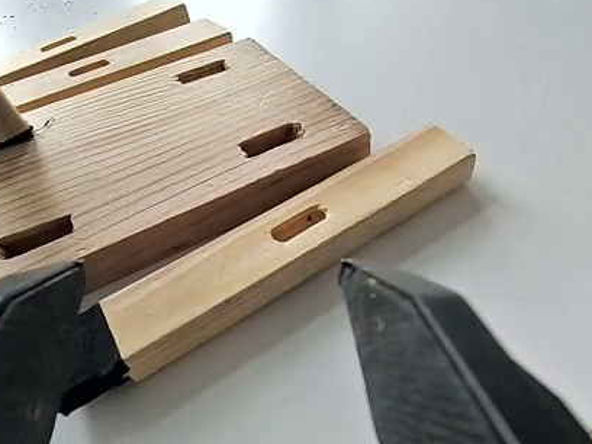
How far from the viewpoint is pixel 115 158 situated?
23.0 centimetres

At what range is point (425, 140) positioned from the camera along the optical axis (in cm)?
24.1

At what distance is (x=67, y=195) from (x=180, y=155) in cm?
6.2

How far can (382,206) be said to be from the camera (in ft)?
0.70

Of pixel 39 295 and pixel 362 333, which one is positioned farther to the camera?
pixel 362 333

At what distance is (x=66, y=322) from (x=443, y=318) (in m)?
0.07

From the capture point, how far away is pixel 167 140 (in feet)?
0.79

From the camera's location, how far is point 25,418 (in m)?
0.07

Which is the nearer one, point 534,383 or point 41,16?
point 534,383

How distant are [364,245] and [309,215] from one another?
0.03 metres

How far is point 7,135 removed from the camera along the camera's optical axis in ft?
0.76

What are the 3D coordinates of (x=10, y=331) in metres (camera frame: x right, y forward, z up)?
(-0.044, 0.063, -0.017)

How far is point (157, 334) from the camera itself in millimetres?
164

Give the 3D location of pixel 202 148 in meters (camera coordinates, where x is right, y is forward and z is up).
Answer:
(-0.051, 0.237, 0.040)

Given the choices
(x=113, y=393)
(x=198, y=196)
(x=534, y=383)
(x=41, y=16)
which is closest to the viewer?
(x=534, y=383)

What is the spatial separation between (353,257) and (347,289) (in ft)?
0.38

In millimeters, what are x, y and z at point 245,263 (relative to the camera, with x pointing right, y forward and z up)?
(-22, 187, -18)

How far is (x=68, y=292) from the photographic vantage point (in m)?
0.09

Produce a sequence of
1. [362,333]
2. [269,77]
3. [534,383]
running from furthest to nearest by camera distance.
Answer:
[269,77] → [362,333] → [534,383]

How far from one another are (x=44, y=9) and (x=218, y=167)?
316 millimetres

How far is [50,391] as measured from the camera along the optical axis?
75 millimetres

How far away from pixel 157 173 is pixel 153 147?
0.88 inches

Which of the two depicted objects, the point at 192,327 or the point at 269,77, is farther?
the point at 269,77
